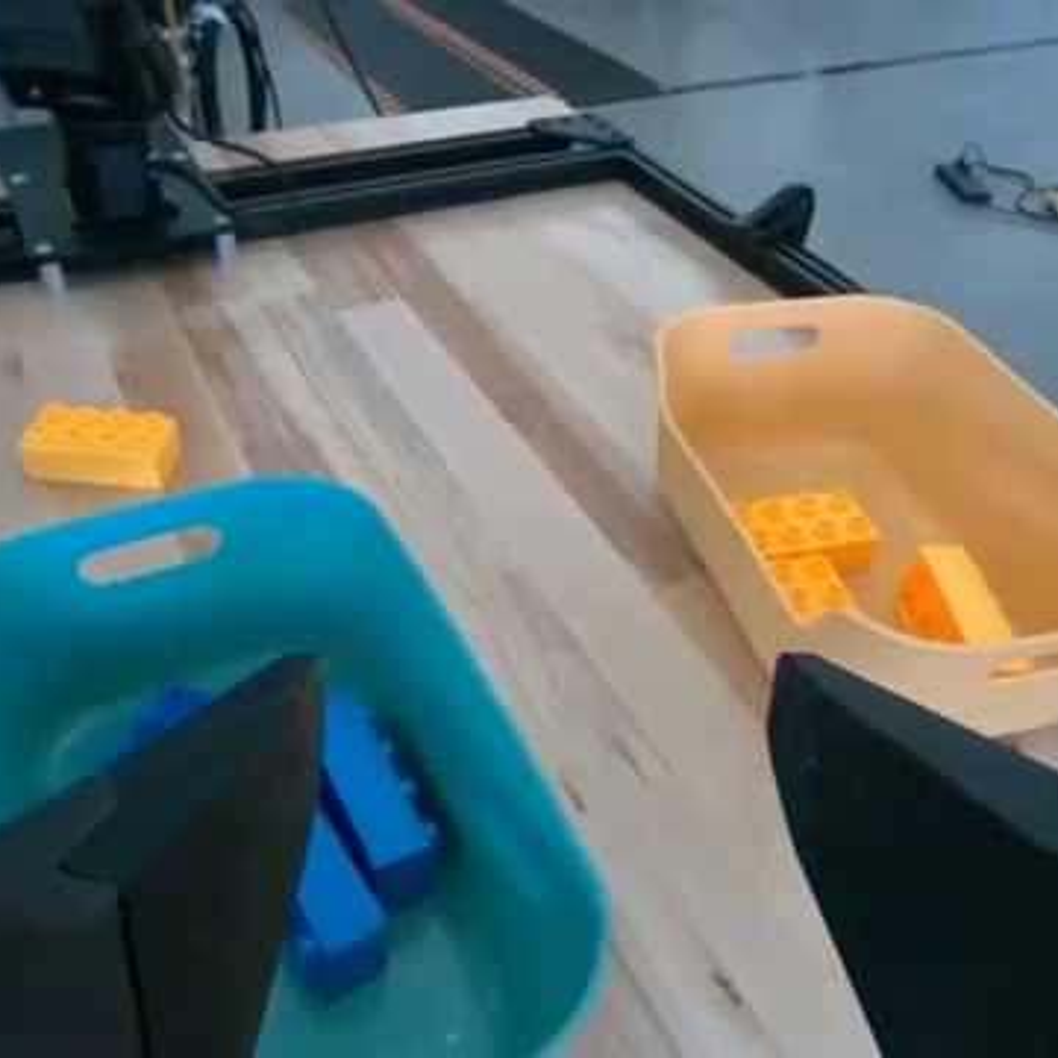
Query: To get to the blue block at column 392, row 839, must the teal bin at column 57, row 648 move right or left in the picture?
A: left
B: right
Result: B: right
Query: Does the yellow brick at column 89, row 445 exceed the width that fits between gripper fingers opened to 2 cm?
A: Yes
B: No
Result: A: Yes
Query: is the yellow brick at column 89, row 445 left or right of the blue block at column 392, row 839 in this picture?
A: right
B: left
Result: B: left
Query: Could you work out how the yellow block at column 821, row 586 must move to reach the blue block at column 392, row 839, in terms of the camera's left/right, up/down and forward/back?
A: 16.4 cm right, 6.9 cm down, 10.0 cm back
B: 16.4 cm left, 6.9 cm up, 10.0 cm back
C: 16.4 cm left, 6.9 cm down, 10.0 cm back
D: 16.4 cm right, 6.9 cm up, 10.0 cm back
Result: C: 16.4 cm left, 6.9 cm down, 10.0 cm back
